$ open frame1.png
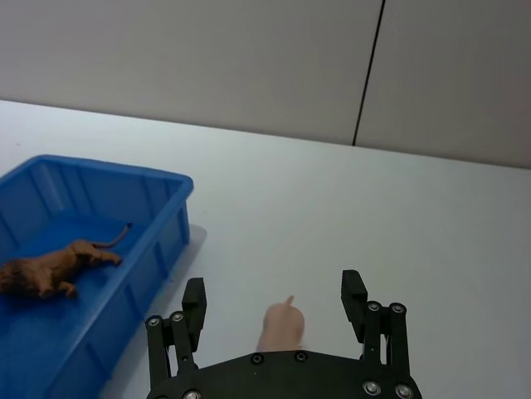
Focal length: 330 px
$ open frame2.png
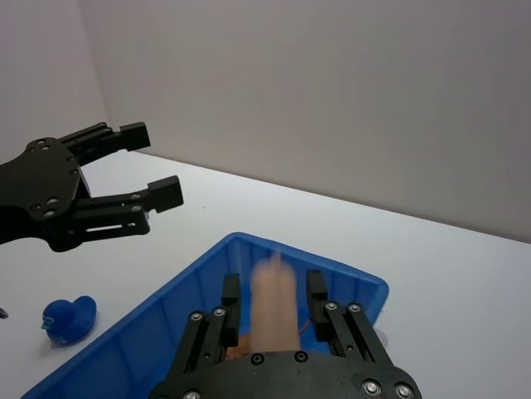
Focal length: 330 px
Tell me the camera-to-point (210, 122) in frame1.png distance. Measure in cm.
about 56.5 centimetres
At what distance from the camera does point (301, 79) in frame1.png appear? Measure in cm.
about 48.9 centimetres
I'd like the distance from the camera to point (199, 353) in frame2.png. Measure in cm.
about 12.0 centimetres
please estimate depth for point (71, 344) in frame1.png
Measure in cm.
about 18.1 centimetres
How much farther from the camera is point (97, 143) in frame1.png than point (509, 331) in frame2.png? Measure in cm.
18.3 centimetres
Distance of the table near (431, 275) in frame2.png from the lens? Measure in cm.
about 39.3 centimetres
